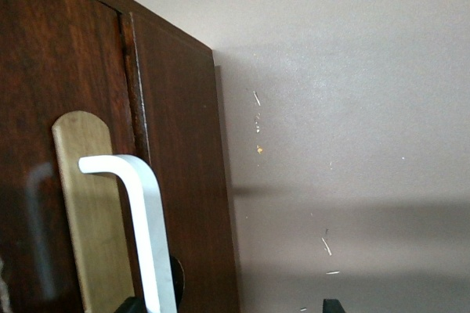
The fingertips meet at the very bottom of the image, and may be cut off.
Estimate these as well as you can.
> Where is the white handle at pixel (138, 178) vertically relative to where my hand is pointing, in the wrist camera image, in cm? A rough figure will do.
7 cm up
> Relative to the TCP, is the white handle at pixel (138, 178) off to the right? True or false?
False
> Estimate the camera's range to the white handle at pixel (138, 178). (Unit: cm) A rough figure will do.
13 cm
